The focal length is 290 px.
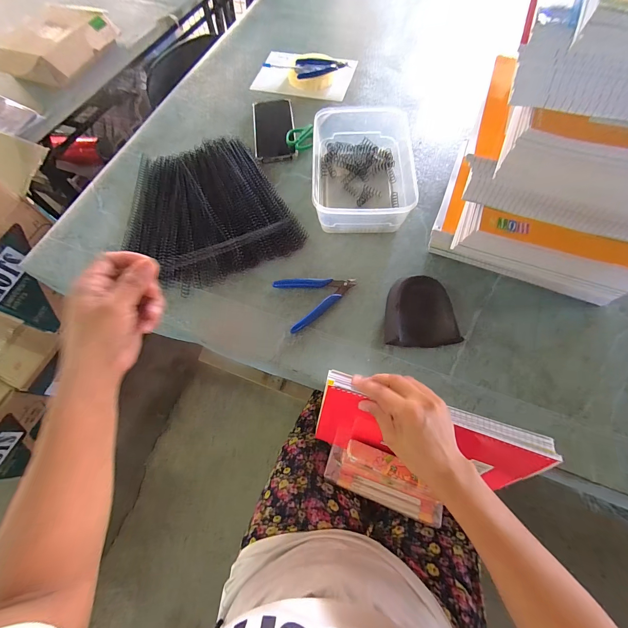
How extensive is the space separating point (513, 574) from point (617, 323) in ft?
1.164

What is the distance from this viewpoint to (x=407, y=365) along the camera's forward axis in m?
0.399

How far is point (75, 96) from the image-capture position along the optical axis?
3.063ft

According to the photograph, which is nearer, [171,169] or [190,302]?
[190,302]

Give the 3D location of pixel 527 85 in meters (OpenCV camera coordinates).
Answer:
(0.182, -0.194, 0.250)

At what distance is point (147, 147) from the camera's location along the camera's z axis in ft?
1.968

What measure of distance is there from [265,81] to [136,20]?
1033 millimetres

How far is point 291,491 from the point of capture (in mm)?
469

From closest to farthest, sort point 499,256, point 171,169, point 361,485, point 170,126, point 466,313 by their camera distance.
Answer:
point 499,256
point 466,313
point 361,485
point 171,169
point 170,126

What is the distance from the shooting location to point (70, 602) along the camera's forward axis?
0.255m

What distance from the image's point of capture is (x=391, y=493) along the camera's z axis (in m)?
0.457

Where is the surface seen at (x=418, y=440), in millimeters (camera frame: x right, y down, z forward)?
(98, 119, 277)

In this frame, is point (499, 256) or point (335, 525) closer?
point (499, 256)

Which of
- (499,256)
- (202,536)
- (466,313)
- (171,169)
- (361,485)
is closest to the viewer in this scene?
(499,256)

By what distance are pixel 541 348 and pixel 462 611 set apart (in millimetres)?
358

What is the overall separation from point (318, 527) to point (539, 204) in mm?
516

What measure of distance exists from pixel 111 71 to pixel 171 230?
3.381 feet

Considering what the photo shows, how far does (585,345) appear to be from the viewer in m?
0.394

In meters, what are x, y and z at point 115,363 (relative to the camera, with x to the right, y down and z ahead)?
(-0.184, 0.046, 0.272)

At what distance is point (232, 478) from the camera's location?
3.725 feet

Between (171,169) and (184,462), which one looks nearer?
(171,169)

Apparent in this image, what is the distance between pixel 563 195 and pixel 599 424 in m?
0.277

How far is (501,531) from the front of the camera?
25.6 cm
